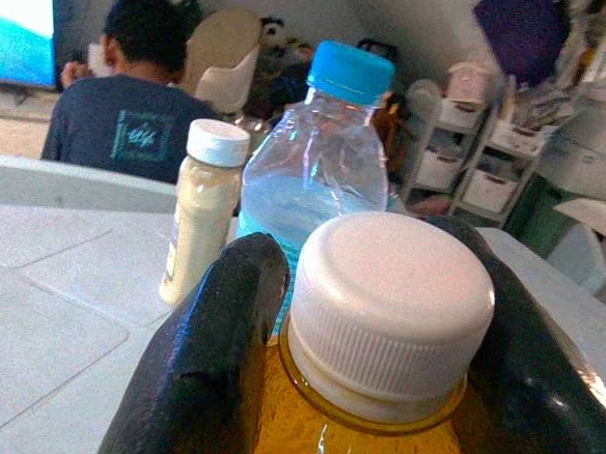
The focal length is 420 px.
1. What distance is pixel 23,375 from the camera at? Answer in cm. No need to be exact.
around 24 centimetres
2. If you measured straight from the white cap at pixel 392,304 to pixel 127,33 with a ruler, what would you get? Answer in cm. No need to be exact.
around 95 centimetres
3. For this image, determine the depth of the white cap at pixel 392,304. Answer in cm. No need to be exact.
around 5 centimetres
4. Measure the straight-line distance from pixel 23,375 to pixel 7,412. Answer in cm. No need to be exact.
around 2 centimetres
5. What is the distance between the camera and pixel 203,295? Answer in cm. No need to be exact.
around 7 centimetres
